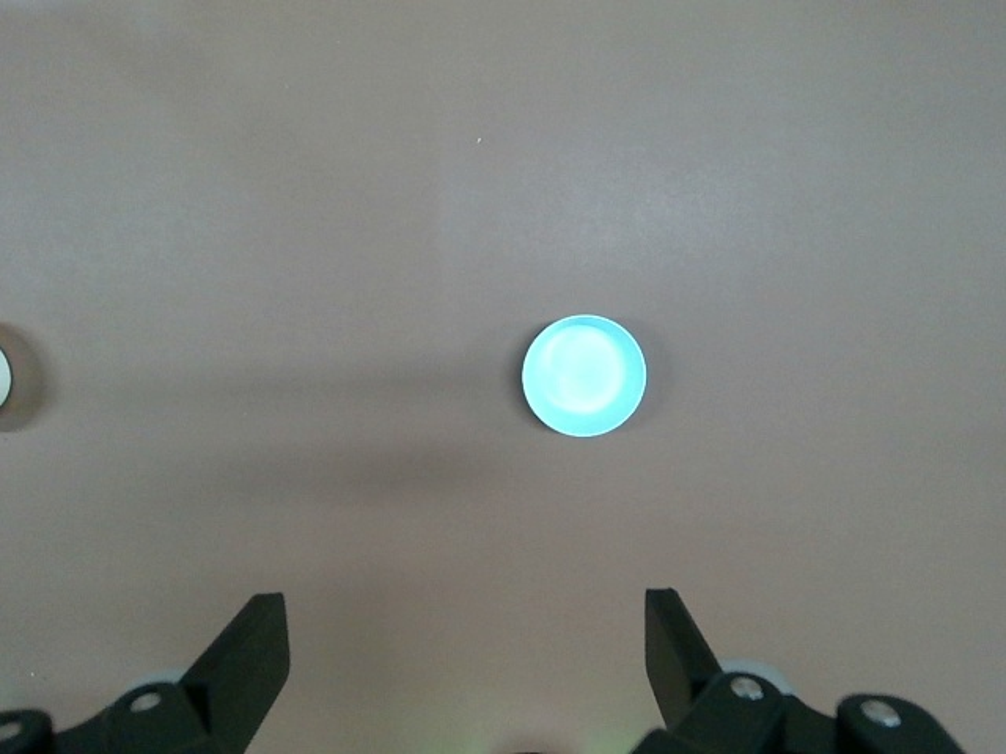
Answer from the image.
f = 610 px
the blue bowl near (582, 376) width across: 13 cm
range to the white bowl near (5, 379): 64 cm
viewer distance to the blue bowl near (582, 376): 63 cm
